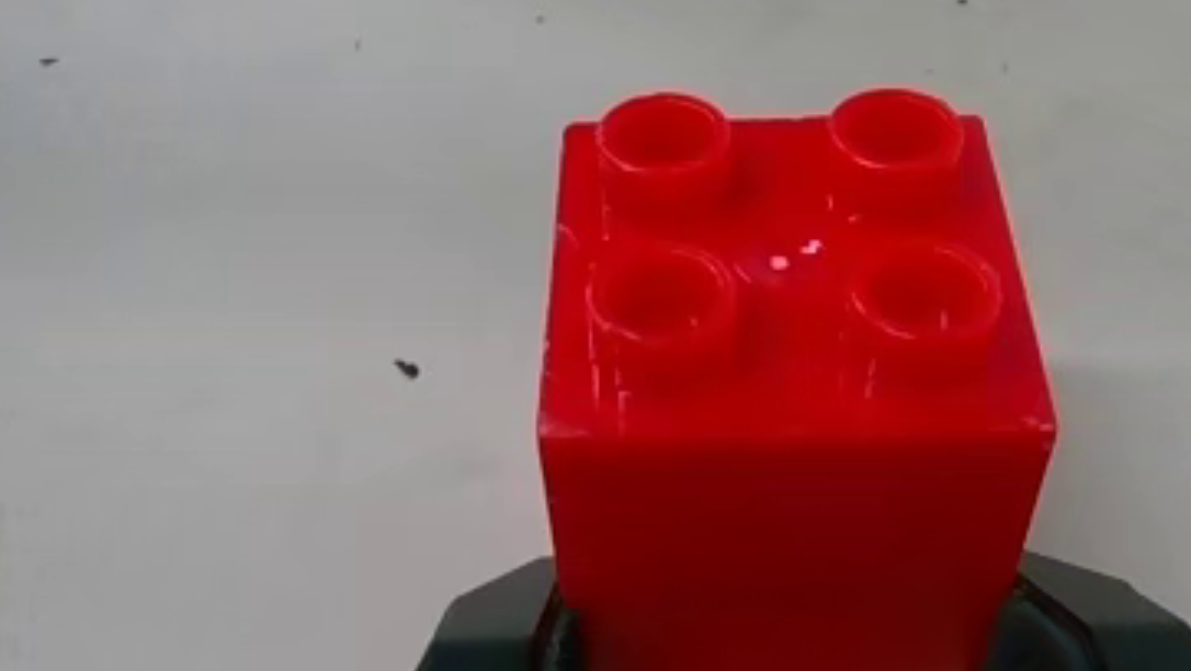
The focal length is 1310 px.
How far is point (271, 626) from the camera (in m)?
0.112
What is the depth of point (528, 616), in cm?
8.5
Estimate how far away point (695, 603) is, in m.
0.087
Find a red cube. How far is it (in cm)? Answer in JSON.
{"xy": [797, 393], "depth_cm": 7.8}
